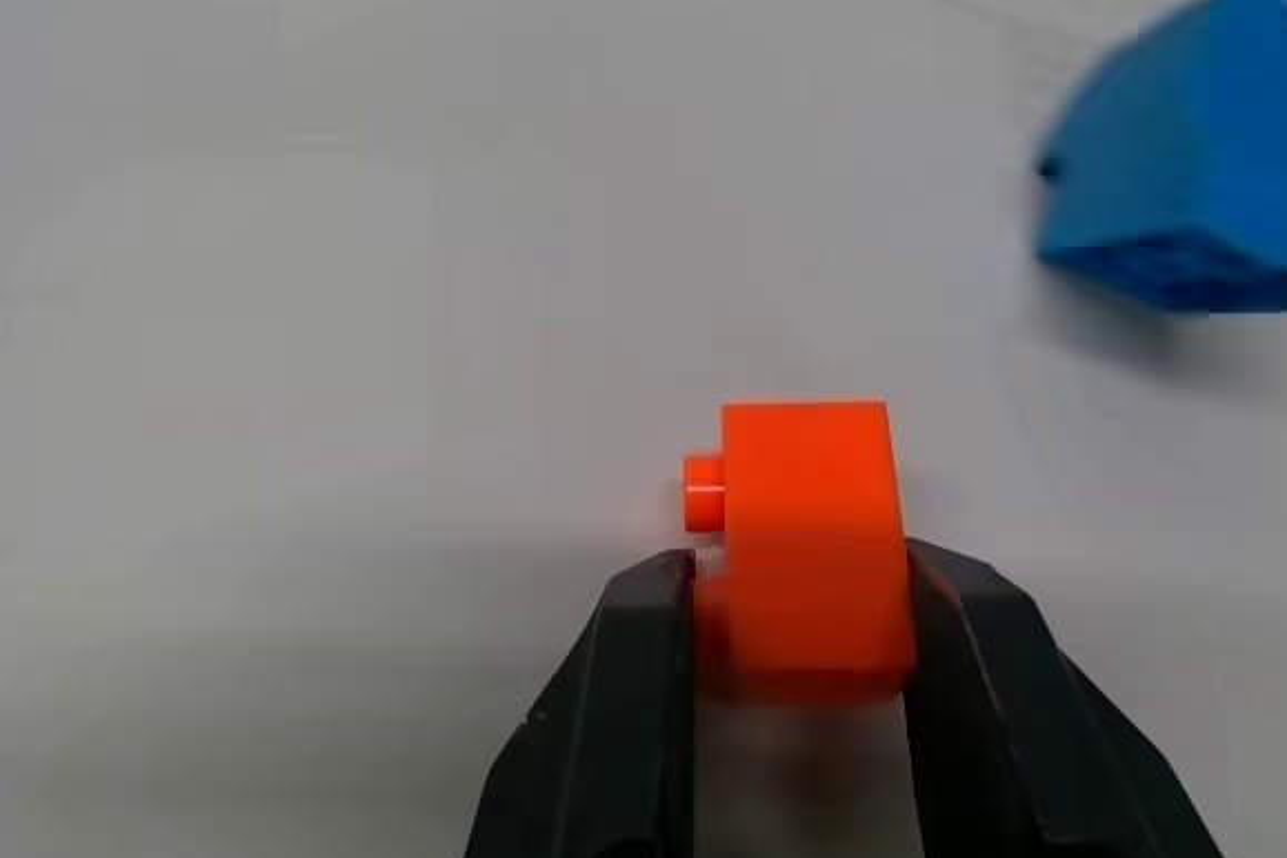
Rotate the picture so its right edge becomes the top. Is the orange block at column 810, row 530 now below or above the blue block at column 1221, row 154?
A: above
B: below
=> B
Suppose a calibration error shifted a marker from the blue block at column 1221, row 154 to the orange block at column 810, row 530. In which direction is the shift, right or left?
A: right
B: left
=> B
